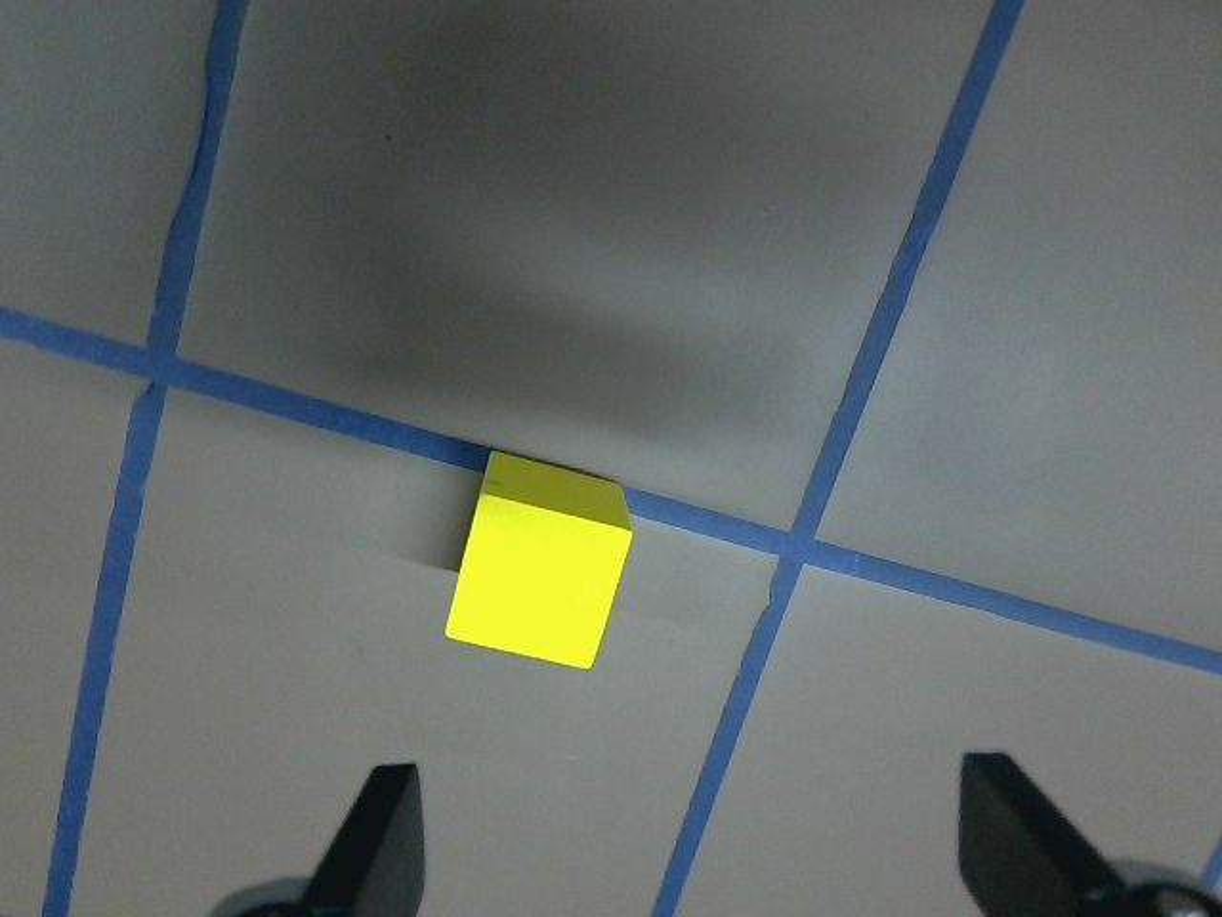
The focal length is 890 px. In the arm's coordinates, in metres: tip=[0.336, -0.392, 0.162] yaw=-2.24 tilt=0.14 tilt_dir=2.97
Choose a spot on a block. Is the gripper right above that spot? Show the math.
Block: at (539, 558)
Going straight down, the gripper lands at: (631, 555)
Error right in the image ≈ -0.028 m
Error up in the image ≈ 0.000 m
Image right, in the arm's axes = (cos(yaw), sin(yaw)) = (cos(-2.24), sin(-2.24)) = (-0.620, -0.784)
Image up, in the arm's axes = (-sin(yaw), cos(yaw)) = (0.784, -0.620)
Move = error right · image right + error up · image up = -0.028 · (-0.620, -0.784) + 0.000 · (0.784, -0.620) = (0.017, 0.022) m
Target = tip + move = (0.336, -0.392) + (0.017, 0.022) = (0.353, -0.370) m
Distance to move = √(0.017² + 0.022²) = 0.028 m
Lined up (within 0.02 m)? 0.028 ≥ 0.02, so no
